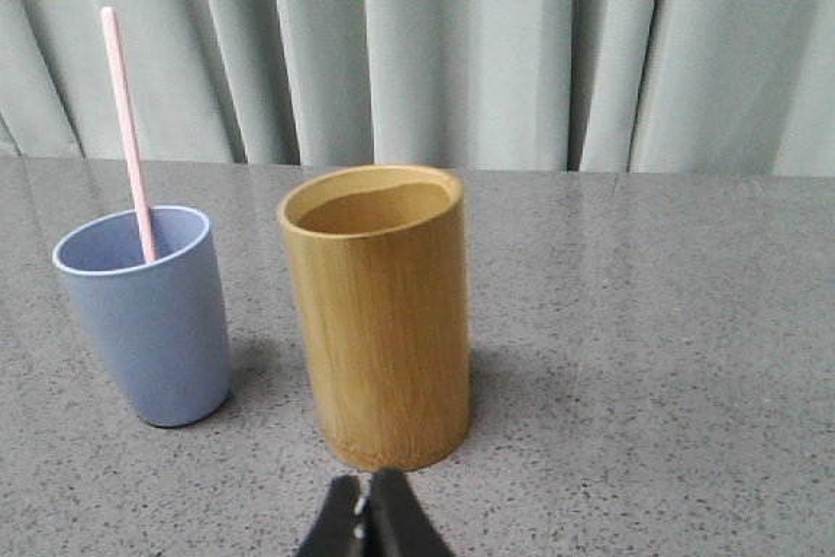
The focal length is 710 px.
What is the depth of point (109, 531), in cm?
33.8
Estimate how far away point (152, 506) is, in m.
0.35
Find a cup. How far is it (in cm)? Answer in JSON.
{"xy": [154, 318], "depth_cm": 34.9}
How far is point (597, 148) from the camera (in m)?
0.64
